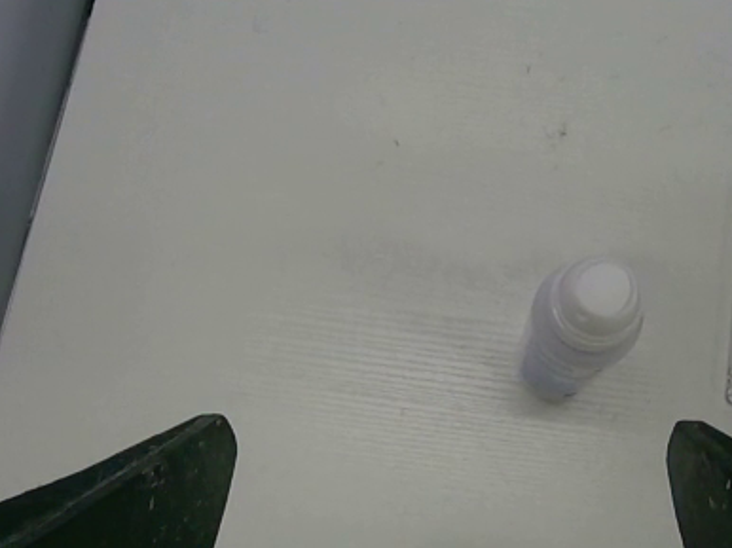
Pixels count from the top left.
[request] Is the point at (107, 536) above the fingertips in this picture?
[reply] no
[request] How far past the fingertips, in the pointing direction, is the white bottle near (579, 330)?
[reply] 9 cm
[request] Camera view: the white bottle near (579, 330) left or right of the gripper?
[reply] right
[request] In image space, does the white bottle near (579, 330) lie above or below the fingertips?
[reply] above
